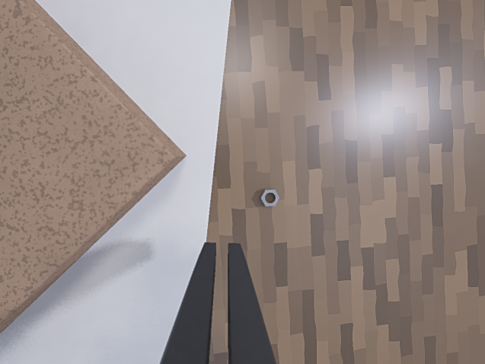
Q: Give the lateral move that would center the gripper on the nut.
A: The off-center distance of the nut from the gripper centerline is 1.6 in to the right.
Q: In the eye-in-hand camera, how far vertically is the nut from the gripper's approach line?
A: Relative to where the jaws point in the wrist view, the nut is 0.3 in up.
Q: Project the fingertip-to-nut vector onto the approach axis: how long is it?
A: For the fingertips to be even with the nut, the arm must advance 2.3 in.
